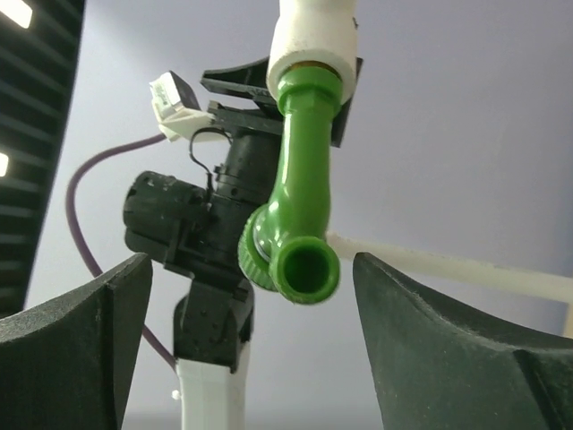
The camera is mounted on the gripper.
Turn the image a quarter turn anticlockwise: which of the green faucet at pixel [303, 206] or the tee at pixel [314, 36] is then nearer the left-hand edge? the tee
After turning the picture upside down, would the green faucet at pixel [303, 206] end up nearer the bottom edge than the tee at pixel [314, 36]? no
